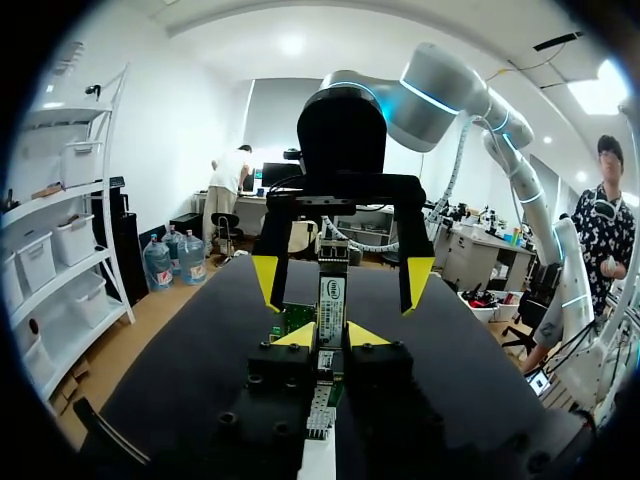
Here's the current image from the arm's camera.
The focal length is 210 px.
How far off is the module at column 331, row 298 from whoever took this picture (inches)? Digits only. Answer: 4.2
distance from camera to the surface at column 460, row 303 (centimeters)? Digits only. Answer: 49.5
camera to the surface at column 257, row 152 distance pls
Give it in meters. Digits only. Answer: 2.798
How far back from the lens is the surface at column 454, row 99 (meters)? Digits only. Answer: 0.189
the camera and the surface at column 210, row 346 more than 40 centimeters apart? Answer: no
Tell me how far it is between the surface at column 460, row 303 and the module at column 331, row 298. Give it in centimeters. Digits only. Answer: 55.1
